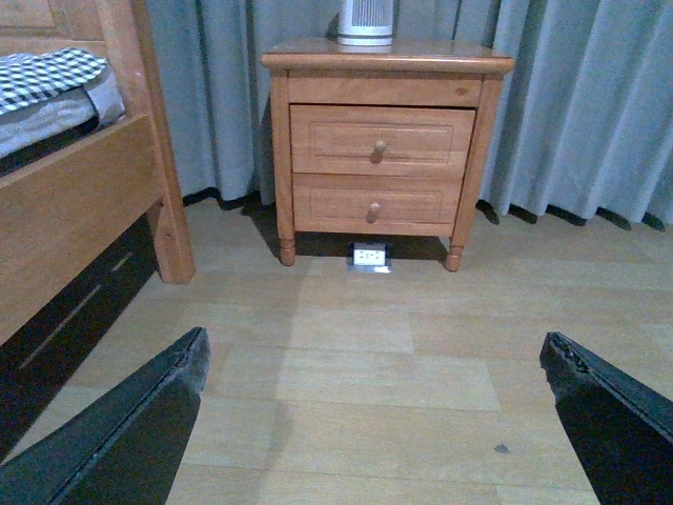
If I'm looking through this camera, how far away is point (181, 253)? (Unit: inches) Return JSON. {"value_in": 37.0}
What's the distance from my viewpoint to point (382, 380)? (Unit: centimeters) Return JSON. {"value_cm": 75.5}
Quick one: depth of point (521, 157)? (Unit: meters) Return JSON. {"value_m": 1.167}
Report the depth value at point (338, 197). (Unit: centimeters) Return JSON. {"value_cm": 92.3}
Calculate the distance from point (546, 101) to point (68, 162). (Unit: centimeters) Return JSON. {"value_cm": 107.2}
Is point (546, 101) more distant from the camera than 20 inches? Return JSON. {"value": true}
